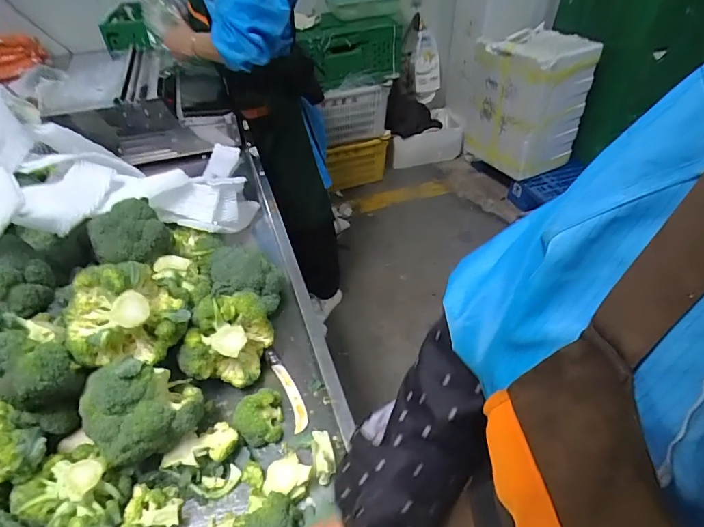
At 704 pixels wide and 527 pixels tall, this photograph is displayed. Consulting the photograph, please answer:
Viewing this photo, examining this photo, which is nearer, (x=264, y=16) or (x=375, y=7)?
(x=264, y=16)

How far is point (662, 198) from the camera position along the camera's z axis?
0.198m

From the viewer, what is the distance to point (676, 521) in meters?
0.160

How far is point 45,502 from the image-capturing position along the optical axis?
1.430 ft

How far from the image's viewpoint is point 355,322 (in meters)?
1.825

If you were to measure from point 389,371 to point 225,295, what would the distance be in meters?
1.317

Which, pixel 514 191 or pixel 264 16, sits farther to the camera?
pixel 514 191

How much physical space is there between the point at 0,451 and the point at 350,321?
1435mm

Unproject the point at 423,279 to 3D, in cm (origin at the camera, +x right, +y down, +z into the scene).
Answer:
(35.2, 7.9, 206.1)

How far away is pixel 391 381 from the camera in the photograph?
1.793 meters

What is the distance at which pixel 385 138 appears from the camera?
2598 mm

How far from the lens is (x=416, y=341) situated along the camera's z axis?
5.982 feet

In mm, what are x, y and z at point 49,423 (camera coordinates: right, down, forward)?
(-374, 198, 517)

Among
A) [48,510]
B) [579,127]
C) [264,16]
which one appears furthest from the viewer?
[579,127]

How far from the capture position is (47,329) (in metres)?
0.497

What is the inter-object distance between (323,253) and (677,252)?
5.170 feet

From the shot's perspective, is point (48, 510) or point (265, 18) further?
point (265, 18)

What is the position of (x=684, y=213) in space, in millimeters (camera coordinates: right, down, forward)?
(152, -23, 191)

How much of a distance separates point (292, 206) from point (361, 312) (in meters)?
0.622

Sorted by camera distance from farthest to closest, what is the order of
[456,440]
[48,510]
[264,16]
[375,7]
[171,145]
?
[375,7]
[171,145]
[264,16]
[48,510]
[456,440]

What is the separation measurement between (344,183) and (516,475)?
245.7 centimetres

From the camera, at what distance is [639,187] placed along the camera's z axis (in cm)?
20.2

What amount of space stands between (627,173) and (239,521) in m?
0.470
